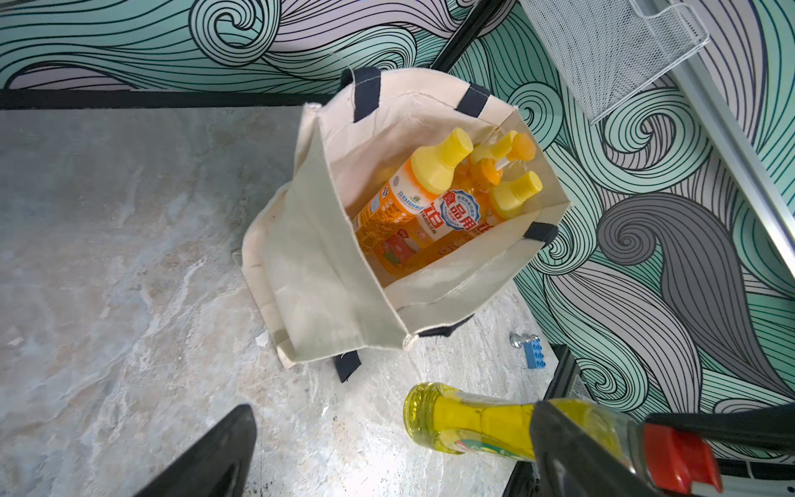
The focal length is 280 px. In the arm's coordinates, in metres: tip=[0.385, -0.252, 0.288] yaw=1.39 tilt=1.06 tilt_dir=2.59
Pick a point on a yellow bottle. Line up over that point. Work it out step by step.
Yellow bottle: pixel (420, 180)
Spot straight below the gripper: (253, 411)
Offset right in the picture ≈ 0.097 m
Offset up in the picture ≈ 0.210 m
Picture right, in the arm's axes = (cos(yaw), sin(yaw)) = (cos(1.39), sin(1.39)) = (0.180, 0.984)
Picture up, in the arm's axes = (-sin(yaw), cos(yaw)) = (-0.984, 0.180)
Move = offset right * picture right + offset up * picture up = 0.097 * (0.180, 0.984) + 0.210 * (-0.984, 0.180) = (-0.189, 0.133) m
Goal = tip + move = (0.385, -0.252) + (-0.189, 0.133) = (0.196, -0.119) m
Length of the move = sqrt((-0.189)^2 + 0.133^2) = 0.231 m
Lined up already (within 0.02 m)? 0.231 >= 0.02, so no
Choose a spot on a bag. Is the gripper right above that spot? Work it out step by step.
Bag: pixel (327, 307)
Spot straight below the gripper: (253, 411)
Offset right in the picture ≈ 0.019 m
Offset up in the picture ≈ 0.072 m
Picture right, in the arm's axes = (cos(yaw), sin(yaw)) = (cos(1.39), sin(1.39)) = (0.180, 0.984)
Picture up, in the arm's axes = (-sin(yaw), cos(yaw)) = (-0.984, 0.180)
Move = offset right * picture right + offset up * picture up = 0.019 * (0.180, 0.984) + 0.072 * (-0.984, 0.180) = (-0.067, 0.032) m
Goal = tip + move = (0.385, -0.252) + (-0.067, 0.032) = (0.318, -0.220) m
Length of the move = sqrt((-0.067)^2 + 0.032^2) = 0.074 m
Lined up (within 0.02 m)? 0.074 >= 0.02, so no
